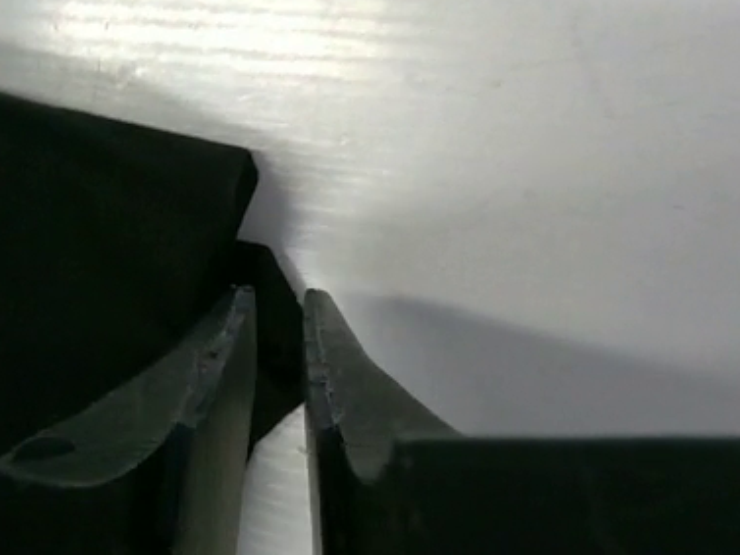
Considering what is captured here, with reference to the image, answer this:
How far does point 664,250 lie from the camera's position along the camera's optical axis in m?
0.166

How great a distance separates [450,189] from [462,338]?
3.4 centimetres

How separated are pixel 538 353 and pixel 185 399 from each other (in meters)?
0.101

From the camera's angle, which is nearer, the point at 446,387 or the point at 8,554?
the point at 8,554

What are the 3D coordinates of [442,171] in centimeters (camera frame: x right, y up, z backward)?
(1.6, 2.4, -17.2)

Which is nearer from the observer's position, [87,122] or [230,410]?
[230,410]

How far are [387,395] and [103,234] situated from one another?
0.099 metres

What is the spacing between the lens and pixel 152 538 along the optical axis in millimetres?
61

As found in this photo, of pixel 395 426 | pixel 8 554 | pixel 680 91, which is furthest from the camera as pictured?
pixel 680 91

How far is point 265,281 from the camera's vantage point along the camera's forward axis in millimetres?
177

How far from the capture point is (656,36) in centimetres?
15.9

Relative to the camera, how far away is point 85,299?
0.171 metres

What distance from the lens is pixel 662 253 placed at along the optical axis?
0.166 metres

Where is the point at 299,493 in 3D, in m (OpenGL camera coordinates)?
(-0.017, -0.052, -0.191)

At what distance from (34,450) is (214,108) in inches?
4.70

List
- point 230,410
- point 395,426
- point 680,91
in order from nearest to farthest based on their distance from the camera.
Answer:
point 395,426 → point 230,410 → point 680,91

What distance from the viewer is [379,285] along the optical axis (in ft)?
0.586

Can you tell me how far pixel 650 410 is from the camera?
6.77 inches

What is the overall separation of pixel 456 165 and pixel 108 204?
0.078 meters

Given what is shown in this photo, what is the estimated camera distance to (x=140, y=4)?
178 millimetres

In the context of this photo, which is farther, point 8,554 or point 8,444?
point 8,444

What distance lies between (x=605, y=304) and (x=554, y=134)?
0.038 meters

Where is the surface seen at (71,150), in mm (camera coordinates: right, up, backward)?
(-68, 29, -169)
